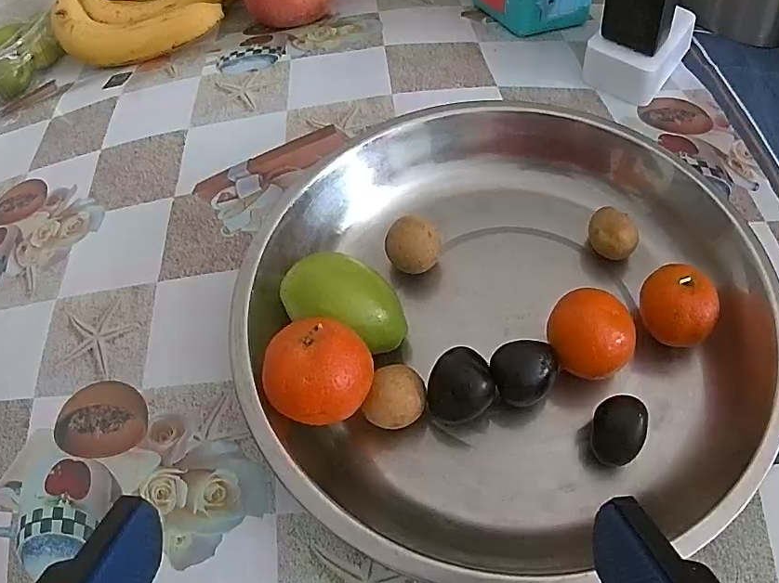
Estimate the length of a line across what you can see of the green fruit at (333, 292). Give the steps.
True size ~ 5.4 cm
Edge pixels: (285, 273), (406, 323)
Size in the image = sqrt((406 - 285)**2 + (323 - 273)**2) = 131 px
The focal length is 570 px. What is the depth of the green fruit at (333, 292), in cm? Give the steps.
Distance from the camera = focal length * true size / size in the image = 570 * 5.4 / 131 = 23.5 cm
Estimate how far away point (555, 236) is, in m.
0.268
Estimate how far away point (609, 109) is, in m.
0.315
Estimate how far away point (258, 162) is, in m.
0.318
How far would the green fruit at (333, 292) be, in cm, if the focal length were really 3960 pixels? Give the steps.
Distance from the camera = focal length * true size / size in the image = 3960 * 5.4 / 131 = 163.2 cm
